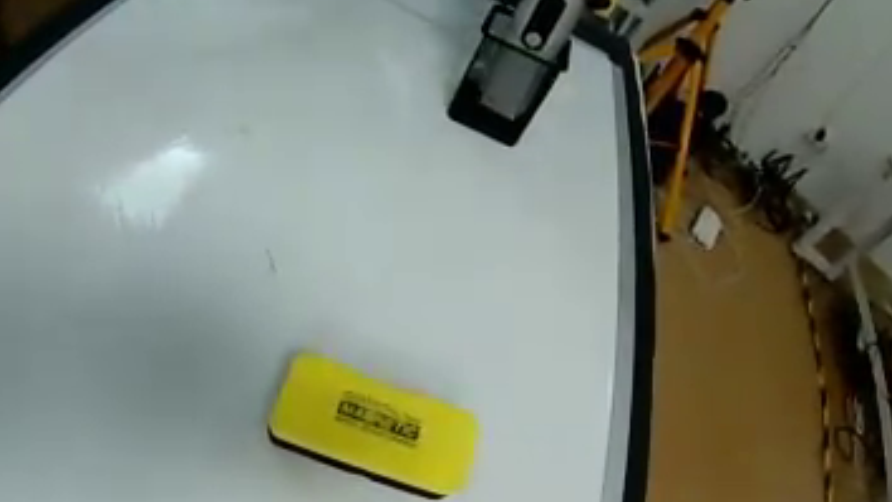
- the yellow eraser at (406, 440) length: 110 mm
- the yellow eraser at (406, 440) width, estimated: 51 mm
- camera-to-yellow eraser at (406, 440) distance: 281 mm
